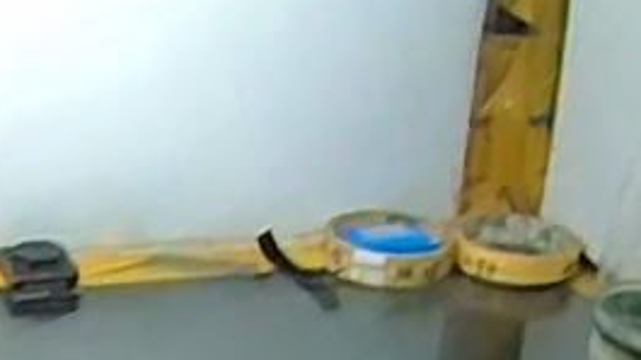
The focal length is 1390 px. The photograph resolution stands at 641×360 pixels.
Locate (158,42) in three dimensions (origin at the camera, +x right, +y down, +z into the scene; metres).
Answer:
(-0.136, -0.116, 1.186)

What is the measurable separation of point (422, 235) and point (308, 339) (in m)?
0.10

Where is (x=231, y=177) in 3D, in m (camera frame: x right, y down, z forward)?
(-0.075, -0.002, 1.170)

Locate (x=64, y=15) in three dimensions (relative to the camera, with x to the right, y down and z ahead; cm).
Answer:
(-22.3, -14.3, 123.6)

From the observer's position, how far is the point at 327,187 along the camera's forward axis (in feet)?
3.62

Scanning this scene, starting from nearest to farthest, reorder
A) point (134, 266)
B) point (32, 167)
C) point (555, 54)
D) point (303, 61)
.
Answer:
point (134, 266)
point (555, 54)
point (303, 61)
point (32, 167)

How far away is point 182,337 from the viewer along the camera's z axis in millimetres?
933

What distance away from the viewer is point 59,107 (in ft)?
4.12

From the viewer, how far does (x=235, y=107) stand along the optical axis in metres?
1.15

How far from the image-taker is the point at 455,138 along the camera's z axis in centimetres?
100.2

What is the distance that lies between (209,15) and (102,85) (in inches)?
5.56

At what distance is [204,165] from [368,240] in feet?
1.00

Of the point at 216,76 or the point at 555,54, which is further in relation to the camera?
the point at 216,76

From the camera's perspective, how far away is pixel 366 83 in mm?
1042

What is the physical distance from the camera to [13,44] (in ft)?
4.15

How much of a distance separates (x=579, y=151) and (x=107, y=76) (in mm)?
448

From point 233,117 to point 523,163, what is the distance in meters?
0.27

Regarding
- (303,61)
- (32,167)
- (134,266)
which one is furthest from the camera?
(32,167)

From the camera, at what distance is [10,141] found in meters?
1.29

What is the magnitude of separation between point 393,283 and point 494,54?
8.14 inches

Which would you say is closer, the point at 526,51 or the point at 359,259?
the point at 359,259

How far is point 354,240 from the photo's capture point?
905 mm

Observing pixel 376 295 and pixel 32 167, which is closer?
pixel 376 295
